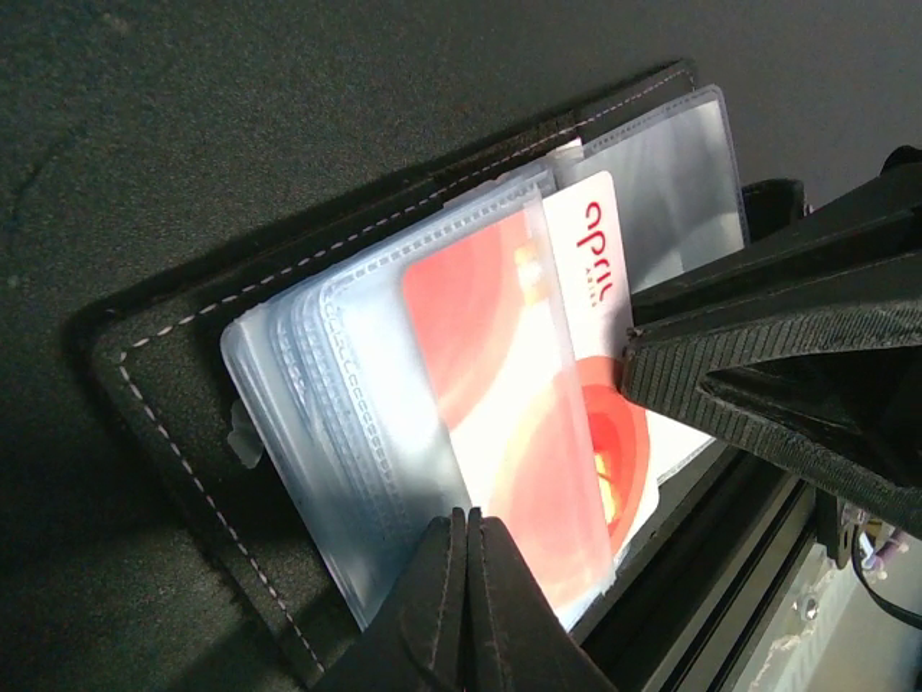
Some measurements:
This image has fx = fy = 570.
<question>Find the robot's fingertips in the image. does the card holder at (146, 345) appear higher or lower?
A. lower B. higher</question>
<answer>B</answer>
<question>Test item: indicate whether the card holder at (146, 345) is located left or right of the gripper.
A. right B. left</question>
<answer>B</answer>
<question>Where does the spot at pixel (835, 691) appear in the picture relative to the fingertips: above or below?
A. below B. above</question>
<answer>A</answer>
